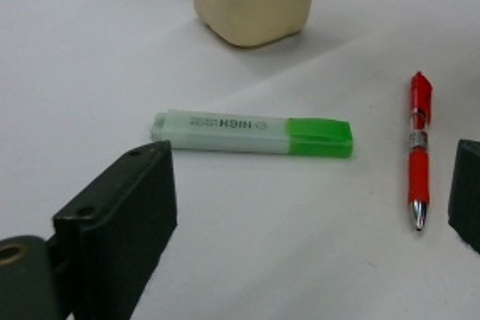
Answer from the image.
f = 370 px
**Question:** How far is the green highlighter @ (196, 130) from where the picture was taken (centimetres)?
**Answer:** 21.6

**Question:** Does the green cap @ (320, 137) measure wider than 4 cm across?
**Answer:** Nope

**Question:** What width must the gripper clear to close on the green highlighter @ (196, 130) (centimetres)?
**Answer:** 2.2

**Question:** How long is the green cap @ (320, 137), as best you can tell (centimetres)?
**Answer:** 3.9

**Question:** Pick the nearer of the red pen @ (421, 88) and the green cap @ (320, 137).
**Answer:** green cap

